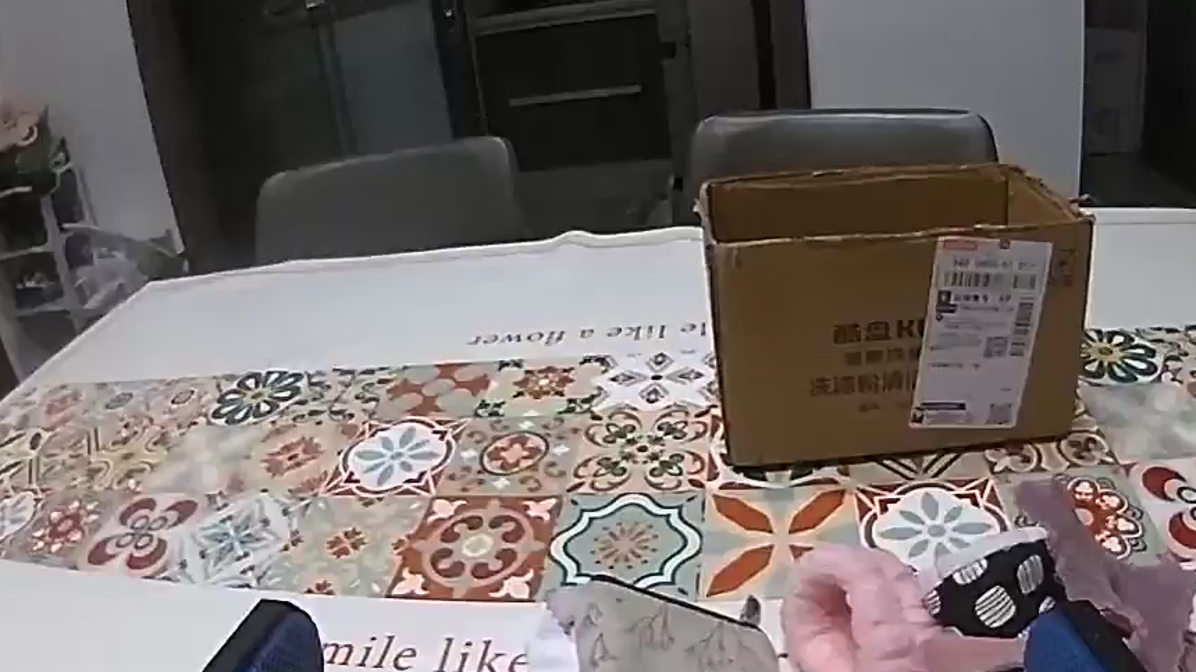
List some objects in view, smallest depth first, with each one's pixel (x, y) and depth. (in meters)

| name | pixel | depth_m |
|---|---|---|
| black patterned fabric | [999, 593] | 0.338 |
| brown cardboard box | [857, 313] | 0.479 |
| gray chair | [740, 144] | 0.958 |
| gray chair | [463, 192] | 0.997 |

